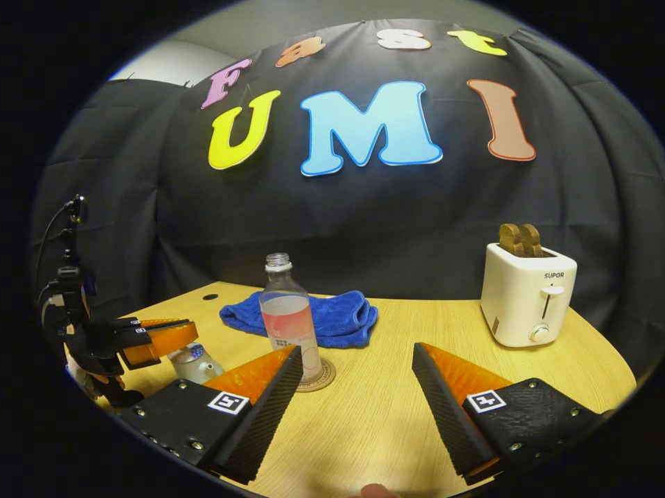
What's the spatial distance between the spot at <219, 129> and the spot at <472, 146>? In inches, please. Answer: 33.6 in
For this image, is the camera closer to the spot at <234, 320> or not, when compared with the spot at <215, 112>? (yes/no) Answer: yes
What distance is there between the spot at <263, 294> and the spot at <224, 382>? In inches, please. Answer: 6.5 in
